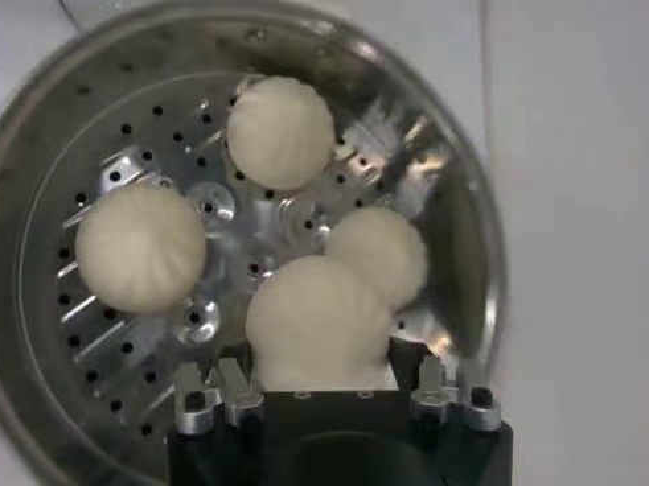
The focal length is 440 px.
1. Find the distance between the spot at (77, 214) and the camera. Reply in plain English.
The spot at (77, 214) sits 26.2 centimeters from the camera.
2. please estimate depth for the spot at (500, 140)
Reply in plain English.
The distance from the camera to the spot at (500, 140) comes out to 57.3 centimeters.
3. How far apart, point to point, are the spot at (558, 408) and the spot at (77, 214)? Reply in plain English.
The distance separating the spot at (558, 408) and the spot at (77, 214) is roughly 46.9 centimeters.
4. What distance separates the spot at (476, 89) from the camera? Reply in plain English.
In camera coordinates, the spot at (476, 89) has a depth of 57.9 centimeters.
